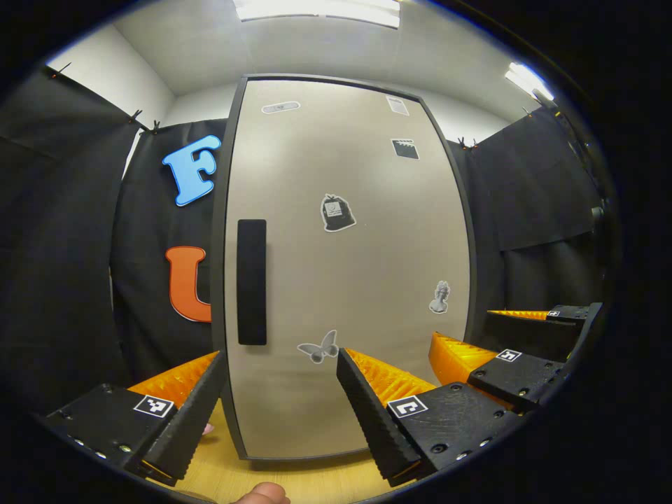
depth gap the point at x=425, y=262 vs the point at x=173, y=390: 231 millimetres
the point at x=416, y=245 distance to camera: 294 millimetres
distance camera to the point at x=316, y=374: 242 millimetres
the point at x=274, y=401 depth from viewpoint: 226 millimetres
